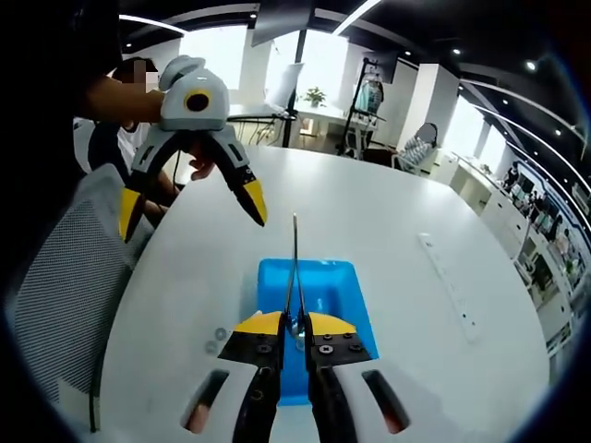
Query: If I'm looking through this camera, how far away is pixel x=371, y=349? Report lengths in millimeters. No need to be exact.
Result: About 165 mm from the camera.
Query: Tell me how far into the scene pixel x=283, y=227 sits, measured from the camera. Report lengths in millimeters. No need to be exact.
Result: I'd say 365 mm.
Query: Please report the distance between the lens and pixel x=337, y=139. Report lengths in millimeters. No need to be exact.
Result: Roughly 2641 mm.
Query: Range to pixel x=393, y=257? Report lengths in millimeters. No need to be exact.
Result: I'd say 351 mm.
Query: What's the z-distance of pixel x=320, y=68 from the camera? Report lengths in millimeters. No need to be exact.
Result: Close to 2857 mm.
